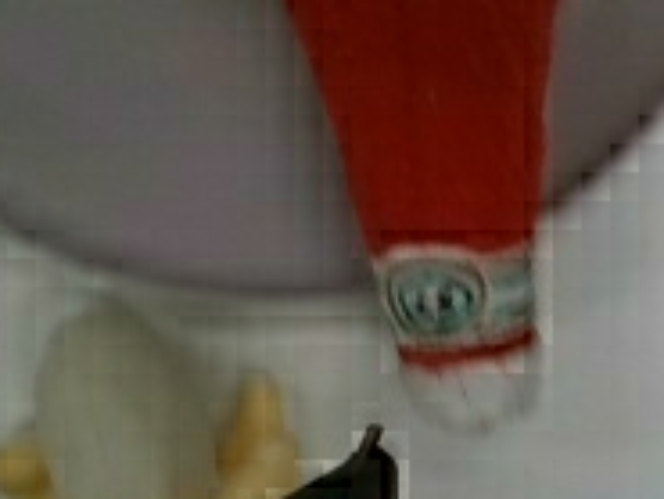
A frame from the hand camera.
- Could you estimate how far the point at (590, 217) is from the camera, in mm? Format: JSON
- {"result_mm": 281}
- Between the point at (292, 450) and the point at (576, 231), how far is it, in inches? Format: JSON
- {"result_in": 3.6}
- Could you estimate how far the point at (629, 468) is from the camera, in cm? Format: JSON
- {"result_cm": 26.5}
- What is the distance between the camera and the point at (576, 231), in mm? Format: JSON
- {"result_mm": 281}
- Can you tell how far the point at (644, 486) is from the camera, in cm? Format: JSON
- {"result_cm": 26.3}
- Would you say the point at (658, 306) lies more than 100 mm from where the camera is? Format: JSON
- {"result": true}
